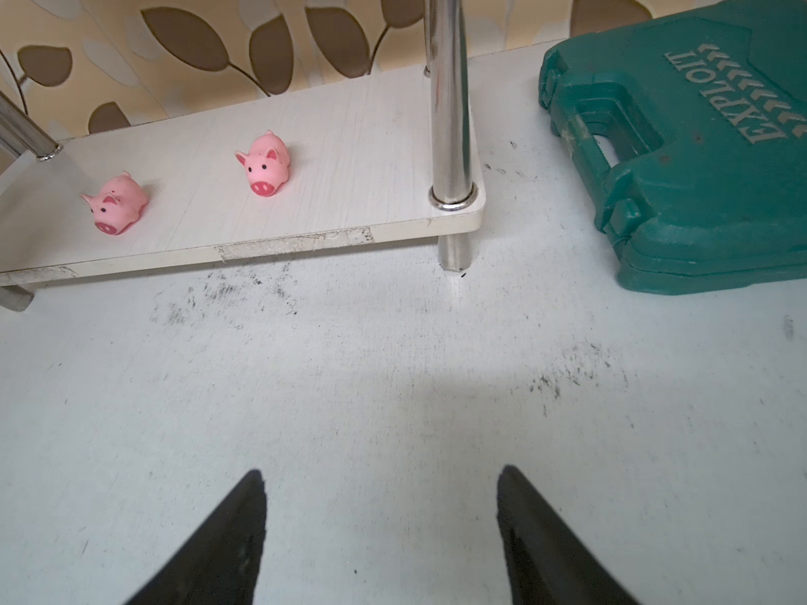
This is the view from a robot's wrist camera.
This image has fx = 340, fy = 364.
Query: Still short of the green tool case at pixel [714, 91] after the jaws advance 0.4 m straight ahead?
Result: no
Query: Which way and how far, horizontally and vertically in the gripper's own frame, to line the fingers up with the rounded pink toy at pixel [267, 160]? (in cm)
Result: It's 8.5 cm to the left and 5.9 cm up.
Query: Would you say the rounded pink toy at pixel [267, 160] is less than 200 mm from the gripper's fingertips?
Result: no
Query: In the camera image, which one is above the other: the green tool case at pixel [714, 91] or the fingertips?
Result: The green tool case at pixel [714, 91] appears above the fingertips in the camera image.
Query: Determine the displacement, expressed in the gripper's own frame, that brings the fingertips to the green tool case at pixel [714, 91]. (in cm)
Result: Using the gripper's own axes, the move from the fingertips to the green tool case at pixel [714, 91] is 22.9 cm to the right, 10.2 cm up and 20.3 cm forward.
